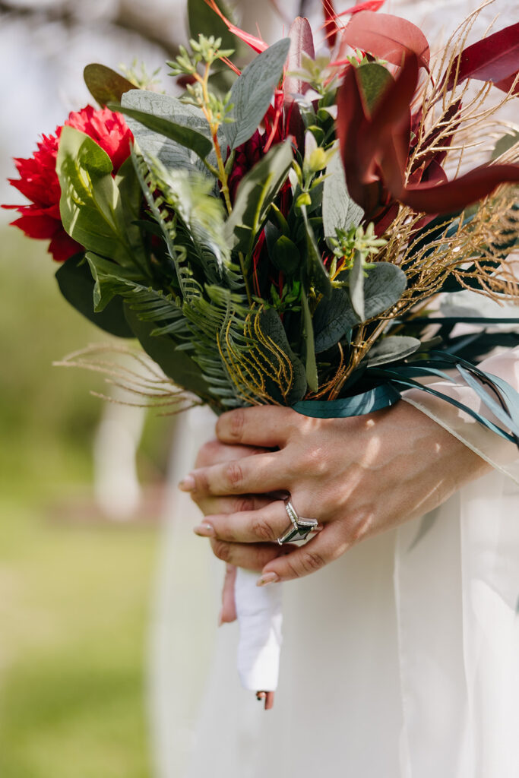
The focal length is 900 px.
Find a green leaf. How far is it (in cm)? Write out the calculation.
Location: (96, 200)
Endpoints: (64, 127), (125, 264)
Apparent size = √((125 − 64)² + (264 − 127)²) = 150 px
Actual size ≈ 7.2 cm
Distance = focal length × actual size / apparent size = 900 × 7.2 / 150 = 43.2 cm
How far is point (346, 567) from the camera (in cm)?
55.6
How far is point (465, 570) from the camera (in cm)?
49.1
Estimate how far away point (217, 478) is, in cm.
49.9
